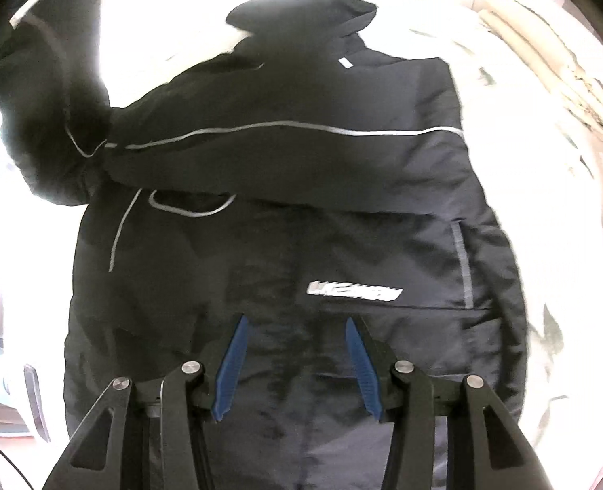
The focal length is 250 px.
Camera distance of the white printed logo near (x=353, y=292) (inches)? 7.8 inches
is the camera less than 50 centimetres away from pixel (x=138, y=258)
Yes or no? yes
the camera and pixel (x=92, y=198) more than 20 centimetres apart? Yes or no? yes
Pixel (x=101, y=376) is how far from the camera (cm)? 18.7 centimetres
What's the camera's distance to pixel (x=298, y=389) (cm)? 17.4 centimetres
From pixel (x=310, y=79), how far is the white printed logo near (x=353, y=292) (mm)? 275 millimetres
